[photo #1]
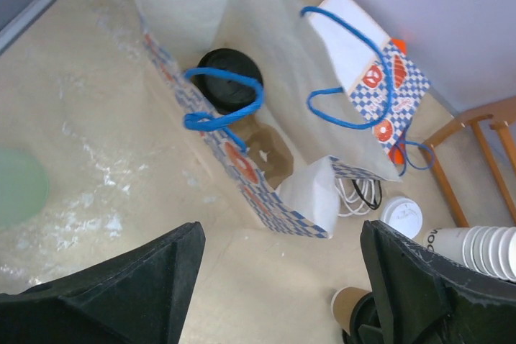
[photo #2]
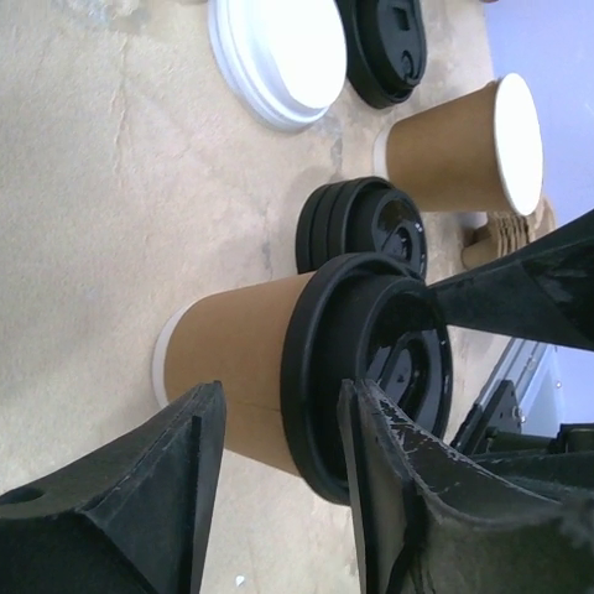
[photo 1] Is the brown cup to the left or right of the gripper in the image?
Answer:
right
